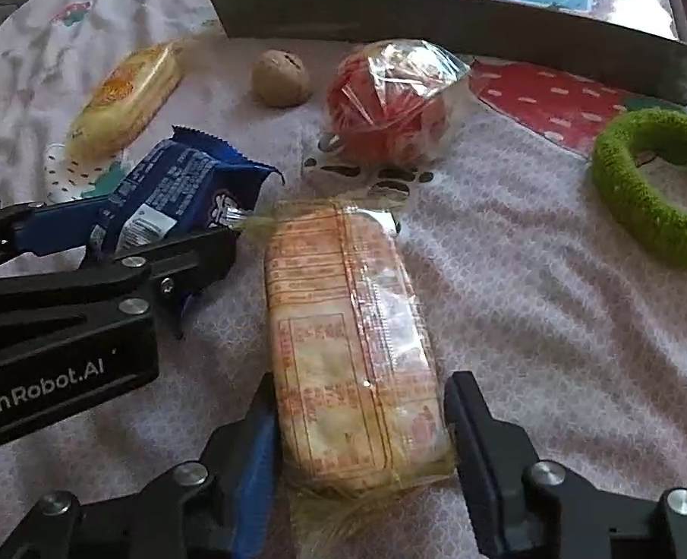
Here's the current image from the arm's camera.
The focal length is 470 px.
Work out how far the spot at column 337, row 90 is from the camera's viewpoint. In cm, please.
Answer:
I'd say 16.1 cm.
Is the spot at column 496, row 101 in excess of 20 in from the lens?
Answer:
no
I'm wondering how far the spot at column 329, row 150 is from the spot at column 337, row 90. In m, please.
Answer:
Roughly 0.045 m in a straight line.
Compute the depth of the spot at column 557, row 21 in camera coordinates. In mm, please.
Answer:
The spot at column 557, row 21 sits about 188 mm away.
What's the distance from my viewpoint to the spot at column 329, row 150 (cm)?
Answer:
Its depth is about 20.4 cm.
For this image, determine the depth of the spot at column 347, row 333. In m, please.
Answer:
Depth: 0.112 m.
